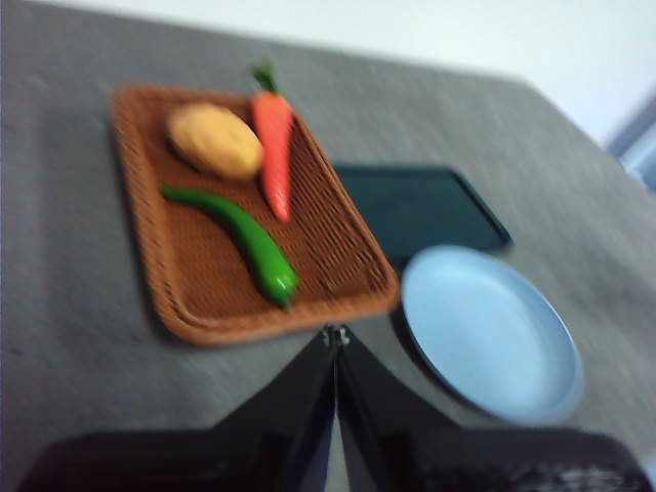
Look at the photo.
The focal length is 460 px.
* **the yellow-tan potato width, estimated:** 95 millimeters
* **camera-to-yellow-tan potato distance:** 437 millimeters
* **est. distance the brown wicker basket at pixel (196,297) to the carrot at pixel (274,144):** 184 millimeters
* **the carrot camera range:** 474 millimeters
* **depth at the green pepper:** 408 millimeters
